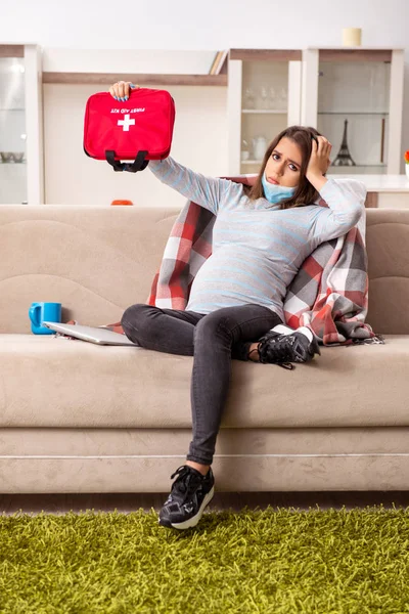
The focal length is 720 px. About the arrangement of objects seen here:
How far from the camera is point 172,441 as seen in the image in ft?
5.41

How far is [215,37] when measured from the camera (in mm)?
5008

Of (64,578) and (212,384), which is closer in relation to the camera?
(64,578)

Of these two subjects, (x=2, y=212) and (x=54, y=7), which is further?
(x=54, y=7)

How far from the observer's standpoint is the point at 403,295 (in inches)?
87.9

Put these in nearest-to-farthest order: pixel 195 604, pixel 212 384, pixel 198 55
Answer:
pixel 195 604 < pixel 212 384 < pixel 198 55

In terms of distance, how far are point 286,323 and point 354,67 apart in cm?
333

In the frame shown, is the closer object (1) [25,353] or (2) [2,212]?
(1) [25,353]

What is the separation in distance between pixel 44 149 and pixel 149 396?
3.78 meters

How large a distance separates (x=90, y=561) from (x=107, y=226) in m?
1.14

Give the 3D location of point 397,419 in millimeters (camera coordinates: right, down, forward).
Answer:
(440, 255, 1646)

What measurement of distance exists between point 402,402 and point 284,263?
556 mm

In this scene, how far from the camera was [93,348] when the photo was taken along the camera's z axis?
1.68m

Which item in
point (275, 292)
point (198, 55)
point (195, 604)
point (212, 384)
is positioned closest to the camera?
point (195, 604)

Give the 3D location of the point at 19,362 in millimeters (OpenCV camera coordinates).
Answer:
(-414, 125, 1618)

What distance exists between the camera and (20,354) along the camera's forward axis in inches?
64.1

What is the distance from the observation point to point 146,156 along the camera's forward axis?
6.52 ft

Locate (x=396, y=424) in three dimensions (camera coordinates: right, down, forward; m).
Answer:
(0.44, 0.27, 1.65)

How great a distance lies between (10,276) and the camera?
222 centimetres

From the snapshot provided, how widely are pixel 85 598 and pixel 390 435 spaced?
2.61ft

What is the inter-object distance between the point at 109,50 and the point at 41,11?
0.54 m

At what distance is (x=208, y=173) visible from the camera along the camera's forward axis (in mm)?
5141

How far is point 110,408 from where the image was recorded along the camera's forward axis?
5.27ft
